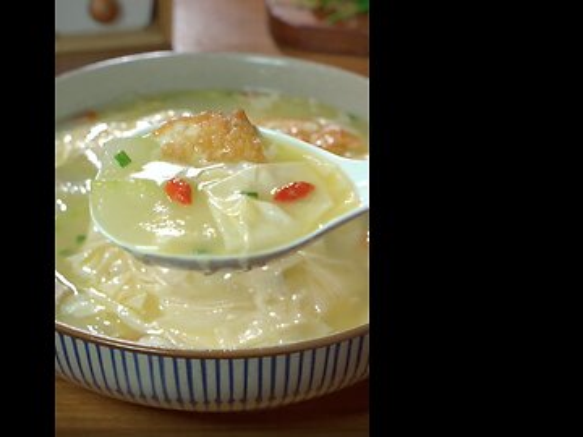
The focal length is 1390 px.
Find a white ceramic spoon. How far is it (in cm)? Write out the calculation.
Location: (272, 253)
Opposite edges: (140, 259), (366, 178)
Size in the image = √((366 - 140)² + (259 - 178)²) = 240 px
Actual size ≈ 11.7 cm
Depth = focal length × actual size / size in the image = 1390 × 11.7 / 240 = 67.8 cm
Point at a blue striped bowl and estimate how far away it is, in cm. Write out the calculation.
Location: (208, 366)
Opposite edges: (204, 55), (214, 408)
Size in the image = √((214 - 204)² + (408 - 55)²) = 353 px
Actual size ≈ 17.0 cm
Depth = focal length × actual size / size in the image = 1390 × 17.0 / 353 = 66.9 cm
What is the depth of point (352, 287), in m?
0.751
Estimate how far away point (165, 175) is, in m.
0.685
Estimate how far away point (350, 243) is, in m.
0.780
